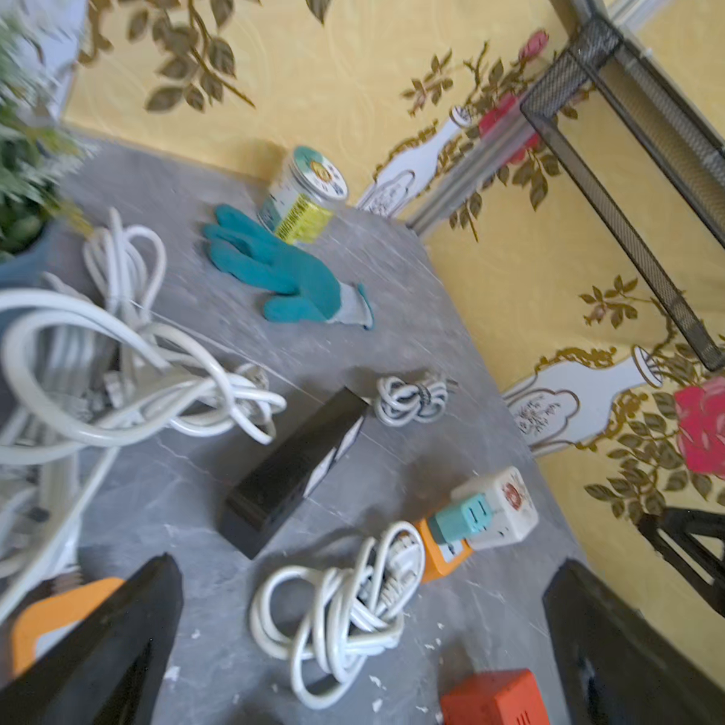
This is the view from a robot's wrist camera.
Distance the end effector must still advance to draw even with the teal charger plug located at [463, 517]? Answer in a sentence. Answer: The along-axis distance from the fingertips to the teal charger plug located at [463, 517] works out to 19.8 centimetres.
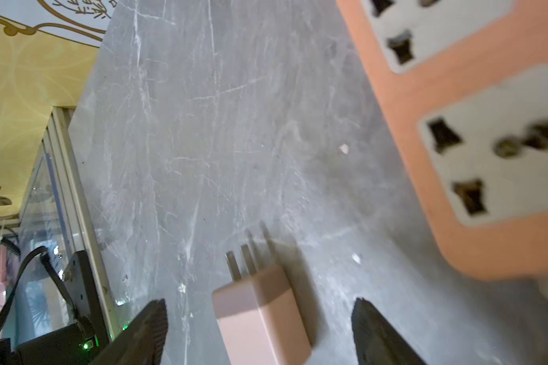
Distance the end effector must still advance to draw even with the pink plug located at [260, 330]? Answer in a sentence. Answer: The along-axis distance from the fingertips to the pink plug located at [260, 330] works out to 1.9 centimetres.
